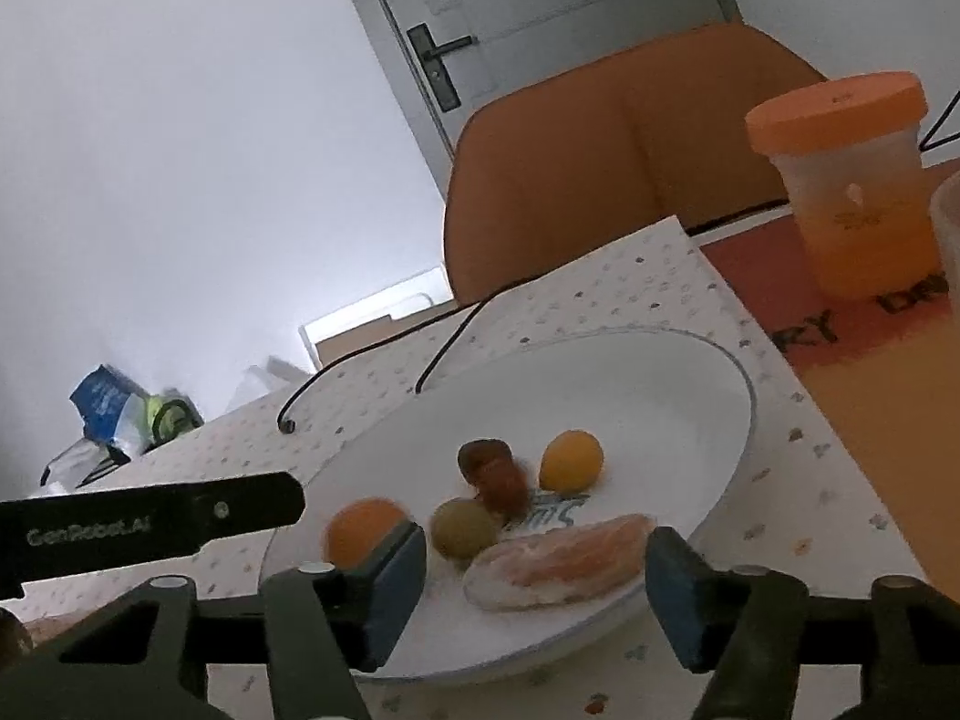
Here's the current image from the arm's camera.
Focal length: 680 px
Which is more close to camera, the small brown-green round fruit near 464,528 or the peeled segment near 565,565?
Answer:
Of the peeled segment near 565,565 and the small brown-green round fruit near 464,528, the one nearer the lens is the peeled segment.
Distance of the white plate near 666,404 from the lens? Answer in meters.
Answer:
In this image, the depth of the white plate near 666,404 is roughly 0.28 meters.
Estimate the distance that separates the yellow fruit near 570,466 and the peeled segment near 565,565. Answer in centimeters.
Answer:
The segment joining the yellow fruit near 570,466 and the peeled segment near 565,565 has a length of 6 centimeters.
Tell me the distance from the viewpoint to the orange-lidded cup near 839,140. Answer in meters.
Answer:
The orange-lidded cup near 839,140 is at a depth of 0.29 meters.
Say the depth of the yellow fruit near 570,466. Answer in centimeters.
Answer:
The yellow fruit near 570,466 lies at roughly 27 centimeters from the camera.
